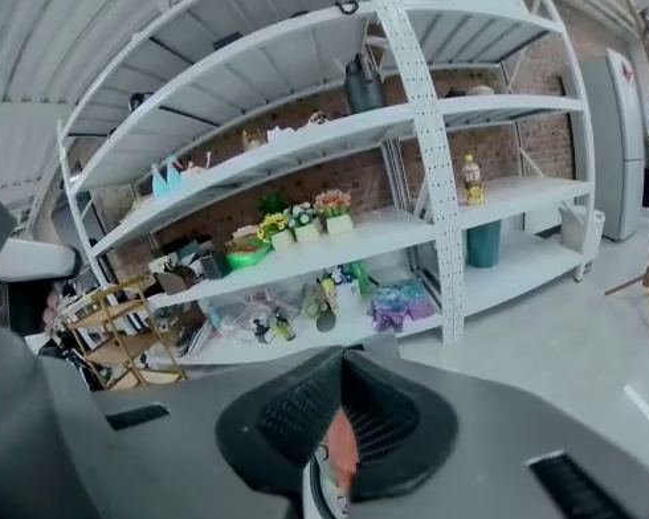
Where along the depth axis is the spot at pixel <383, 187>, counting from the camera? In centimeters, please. The spot at pixel <383, 187> sits about 122.2 centimeters away.
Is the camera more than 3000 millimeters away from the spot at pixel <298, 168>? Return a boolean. False
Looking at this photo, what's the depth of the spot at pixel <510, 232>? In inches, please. It's 45.7 inches away.
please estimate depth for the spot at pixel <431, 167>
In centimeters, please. The depth is 57.4 centimeters.
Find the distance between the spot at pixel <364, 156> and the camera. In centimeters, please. I'd estimate 116.0 centimeters.
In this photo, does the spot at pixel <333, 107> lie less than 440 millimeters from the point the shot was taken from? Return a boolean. False
